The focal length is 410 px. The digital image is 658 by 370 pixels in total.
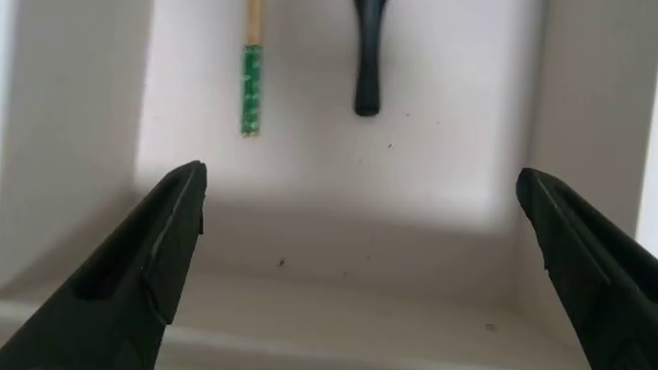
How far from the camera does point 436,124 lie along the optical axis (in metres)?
0.347

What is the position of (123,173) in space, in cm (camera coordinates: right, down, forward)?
(-16.6, -0.9, 33.4)

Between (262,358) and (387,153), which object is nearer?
(262,358)

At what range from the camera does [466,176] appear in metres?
0.343

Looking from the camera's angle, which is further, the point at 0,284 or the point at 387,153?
the point at 387,153

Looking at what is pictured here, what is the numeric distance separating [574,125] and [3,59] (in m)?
0.336

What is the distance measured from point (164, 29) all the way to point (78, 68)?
0.101 meters

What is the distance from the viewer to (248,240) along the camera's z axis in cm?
34.4

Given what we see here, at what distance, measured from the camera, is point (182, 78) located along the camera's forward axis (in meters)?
0.353

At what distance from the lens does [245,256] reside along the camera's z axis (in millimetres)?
343

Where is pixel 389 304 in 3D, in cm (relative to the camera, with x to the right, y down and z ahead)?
(4.5, 8.9, 30.6)

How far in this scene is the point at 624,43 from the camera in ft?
0.740

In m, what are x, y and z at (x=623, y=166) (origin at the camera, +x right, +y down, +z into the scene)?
(0.156, -0.010, 0.216)

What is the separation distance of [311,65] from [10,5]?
204mm

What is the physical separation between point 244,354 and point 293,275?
0.123 metres

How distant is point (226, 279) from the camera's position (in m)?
0.328

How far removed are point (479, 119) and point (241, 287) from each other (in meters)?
0.235

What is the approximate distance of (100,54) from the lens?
292mm

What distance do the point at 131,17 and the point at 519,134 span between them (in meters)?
0.322

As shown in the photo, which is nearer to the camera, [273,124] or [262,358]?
[262,358]

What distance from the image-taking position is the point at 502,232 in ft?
1.110
